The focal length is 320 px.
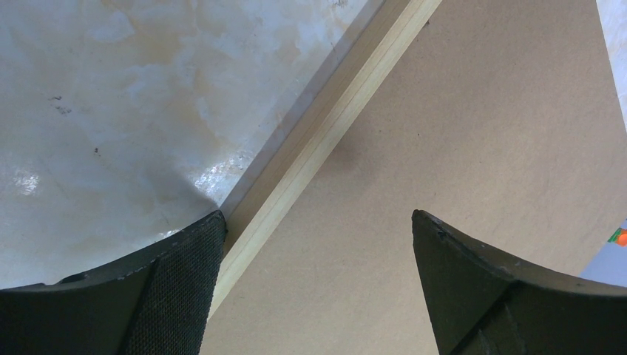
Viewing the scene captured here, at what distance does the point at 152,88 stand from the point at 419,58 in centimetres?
13.0

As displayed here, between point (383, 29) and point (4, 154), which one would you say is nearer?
point (4, 154)

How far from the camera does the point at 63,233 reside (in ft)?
0.387

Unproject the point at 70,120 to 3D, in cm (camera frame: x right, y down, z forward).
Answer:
(-8.2, -1.9, 10.4)

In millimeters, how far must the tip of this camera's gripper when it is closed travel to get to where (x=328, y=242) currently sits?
48

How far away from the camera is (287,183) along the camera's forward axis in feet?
0.498

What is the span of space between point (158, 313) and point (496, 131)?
0.789 ft

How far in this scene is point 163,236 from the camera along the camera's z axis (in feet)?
0.461

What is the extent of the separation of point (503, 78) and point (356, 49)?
0.126 metres

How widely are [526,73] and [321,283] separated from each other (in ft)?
0.673

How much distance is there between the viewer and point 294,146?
0.495ft

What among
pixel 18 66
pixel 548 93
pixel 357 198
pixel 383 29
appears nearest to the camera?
pixel 18 66

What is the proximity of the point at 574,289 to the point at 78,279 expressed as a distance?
0.104 metres

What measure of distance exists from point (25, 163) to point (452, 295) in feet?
0.476

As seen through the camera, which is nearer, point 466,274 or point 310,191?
point 466,274

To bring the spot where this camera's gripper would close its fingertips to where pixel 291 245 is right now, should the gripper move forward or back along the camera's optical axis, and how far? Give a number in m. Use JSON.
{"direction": "forward", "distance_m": 0.029}

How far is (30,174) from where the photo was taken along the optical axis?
105mm

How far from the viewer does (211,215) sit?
0.137 m

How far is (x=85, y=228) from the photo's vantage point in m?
0.121

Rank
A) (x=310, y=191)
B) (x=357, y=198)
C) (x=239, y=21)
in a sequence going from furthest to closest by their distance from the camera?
(x=357, y=198)
(x=310, y=191)
(x=239, y=21)

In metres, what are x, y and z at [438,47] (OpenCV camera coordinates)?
(0.065, -0.071, 0.173)

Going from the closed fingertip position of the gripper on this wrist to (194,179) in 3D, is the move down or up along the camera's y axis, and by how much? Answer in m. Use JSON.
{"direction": "up", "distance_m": 0.019}

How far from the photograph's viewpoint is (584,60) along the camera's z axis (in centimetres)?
25.9

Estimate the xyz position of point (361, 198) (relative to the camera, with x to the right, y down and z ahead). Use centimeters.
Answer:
(2.5, 1.3, 19.2)

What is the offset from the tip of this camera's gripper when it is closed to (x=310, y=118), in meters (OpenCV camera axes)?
(-0.004, -0.047, 0.003)

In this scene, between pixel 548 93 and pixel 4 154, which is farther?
pixel 548 93

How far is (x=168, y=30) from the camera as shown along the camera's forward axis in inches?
4.25
